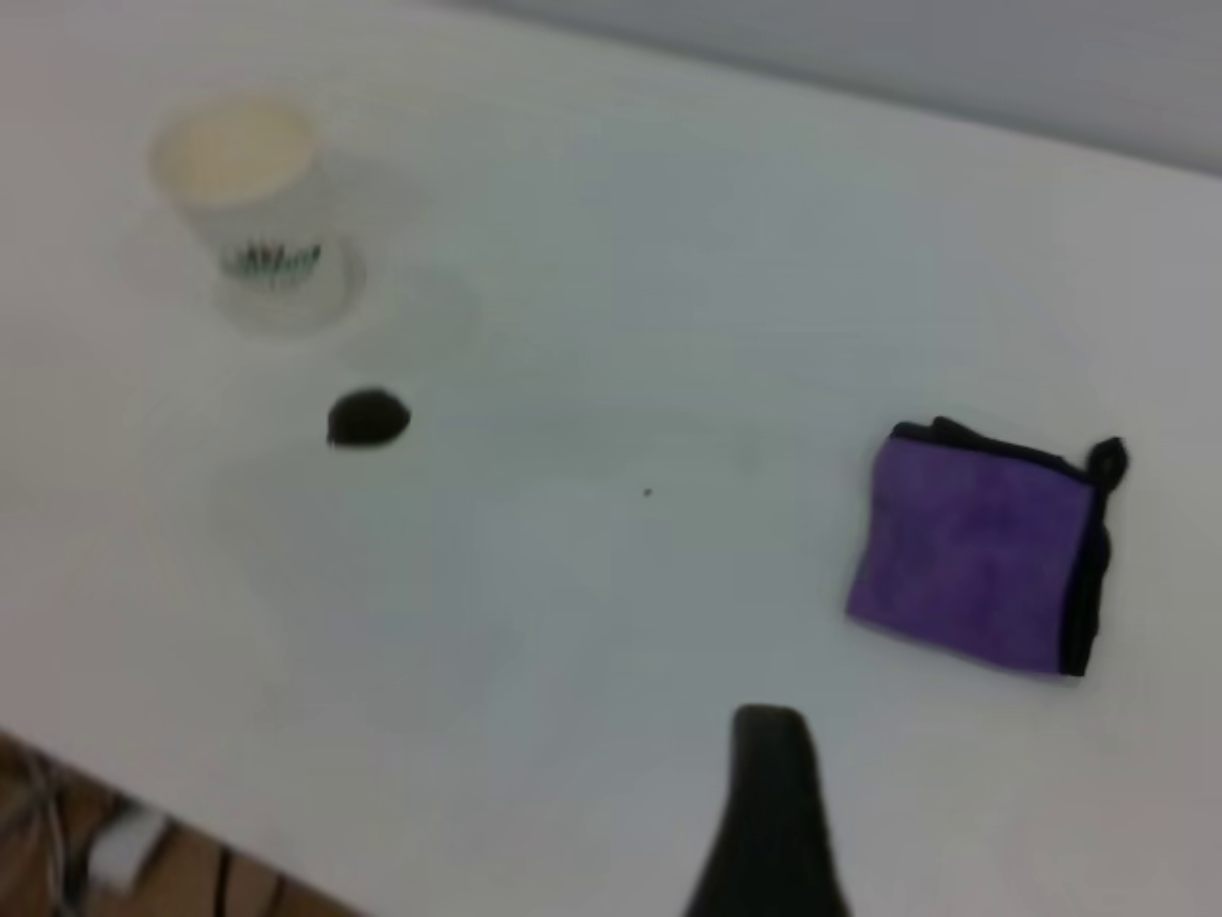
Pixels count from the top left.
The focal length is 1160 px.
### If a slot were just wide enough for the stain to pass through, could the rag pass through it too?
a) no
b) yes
a) no

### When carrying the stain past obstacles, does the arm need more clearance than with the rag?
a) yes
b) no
b) no

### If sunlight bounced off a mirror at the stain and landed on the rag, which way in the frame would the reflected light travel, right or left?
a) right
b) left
a) right

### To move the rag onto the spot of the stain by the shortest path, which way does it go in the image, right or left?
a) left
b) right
a) left

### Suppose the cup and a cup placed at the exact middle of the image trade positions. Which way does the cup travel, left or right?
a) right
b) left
b) left

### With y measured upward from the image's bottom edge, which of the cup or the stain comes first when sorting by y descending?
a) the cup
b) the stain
a) the cup

